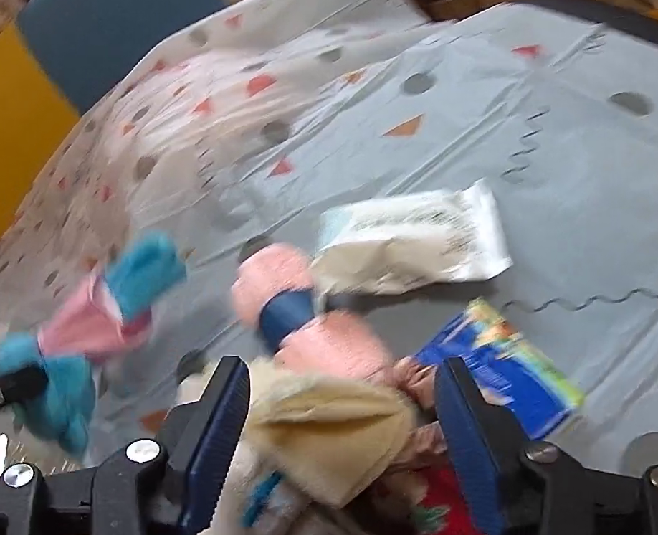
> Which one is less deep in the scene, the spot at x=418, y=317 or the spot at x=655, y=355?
the spot at x=655, y=355
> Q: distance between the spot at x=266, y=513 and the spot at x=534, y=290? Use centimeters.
about 17.1 cm
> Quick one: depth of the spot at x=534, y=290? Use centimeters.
about 21.5 cm
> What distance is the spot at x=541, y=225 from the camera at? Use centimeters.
about 23.2 cm
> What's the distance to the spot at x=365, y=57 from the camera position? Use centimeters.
about 44.8 cm
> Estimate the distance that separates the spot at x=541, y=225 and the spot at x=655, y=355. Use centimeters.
about 10.2 cm
